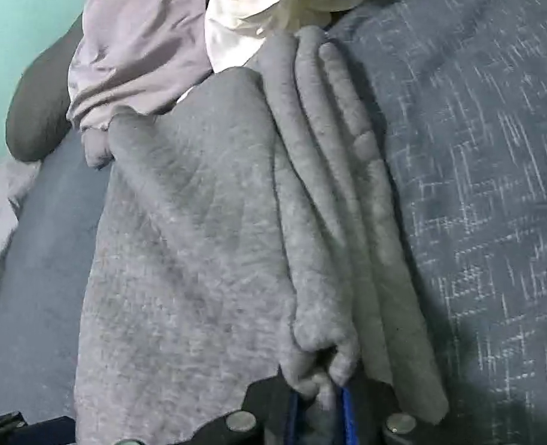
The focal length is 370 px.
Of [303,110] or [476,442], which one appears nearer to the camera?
[476,442]

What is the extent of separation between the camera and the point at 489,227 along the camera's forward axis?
0.13 m

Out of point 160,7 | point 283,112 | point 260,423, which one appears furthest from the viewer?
point 160,7

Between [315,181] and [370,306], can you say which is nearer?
[370,306]

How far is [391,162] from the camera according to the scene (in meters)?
0.18

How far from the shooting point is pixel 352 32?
24.8 centimetres

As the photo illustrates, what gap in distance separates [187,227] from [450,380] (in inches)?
5.65

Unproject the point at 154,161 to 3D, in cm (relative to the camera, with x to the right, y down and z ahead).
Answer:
(-8.2, -4.3, 24.4)

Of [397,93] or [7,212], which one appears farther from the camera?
[7,212]

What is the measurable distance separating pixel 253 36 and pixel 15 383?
0.71 meters

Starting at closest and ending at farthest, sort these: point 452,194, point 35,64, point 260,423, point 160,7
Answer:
point 260,423 < point 452,194 < point 160,7 < point 35,64

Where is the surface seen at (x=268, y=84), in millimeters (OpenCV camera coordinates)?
(-4, -83, 212)

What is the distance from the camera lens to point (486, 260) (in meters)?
0.13

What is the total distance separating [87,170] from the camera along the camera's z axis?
0.60 m

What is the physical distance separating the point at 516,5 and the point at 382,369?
0.715 feet

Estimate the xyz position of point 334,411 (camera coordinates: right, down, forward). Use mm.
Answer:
(17, 54, 96)

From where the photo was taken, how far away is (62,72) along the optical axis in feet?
3.00

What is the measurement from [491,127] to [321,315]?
118 mm

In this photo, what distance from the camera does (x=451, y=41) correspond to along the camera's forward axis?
0.18m

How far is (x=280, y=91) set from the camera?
0.20m

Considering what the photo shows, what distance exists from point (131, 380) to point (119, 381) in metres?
0.01

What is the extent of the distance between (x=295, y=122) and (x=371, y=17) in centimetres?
13.4

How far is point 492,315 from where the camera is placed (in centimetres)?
11.6
